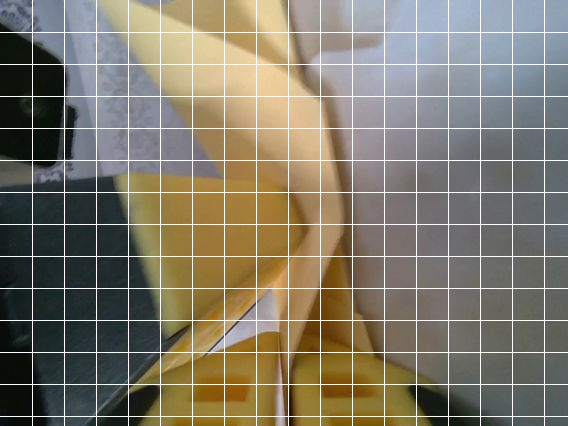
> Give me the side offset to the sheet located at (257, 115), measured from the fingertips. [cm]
0.7 to the left
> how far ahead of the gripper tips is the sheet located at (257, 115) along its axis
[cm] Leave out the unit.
2.2
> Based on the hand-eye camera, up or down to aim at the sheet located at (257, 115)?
up
